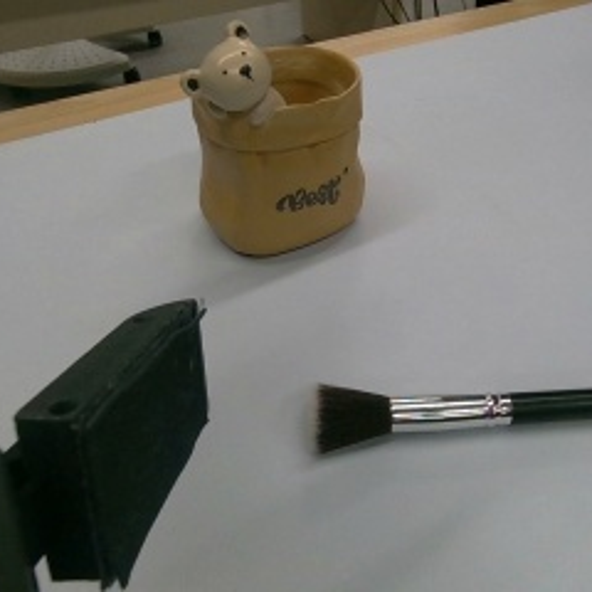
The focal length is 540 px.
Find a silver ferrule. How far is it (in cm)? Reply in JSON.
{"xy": [442, 413], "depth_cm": 20.1}
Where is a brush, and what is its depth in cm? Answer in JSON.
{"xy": [363, 415], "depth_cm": 19.6}
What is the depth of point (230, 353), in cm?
22.9
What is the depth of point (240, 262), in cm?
26.9
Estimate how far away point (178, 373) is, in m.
0.085
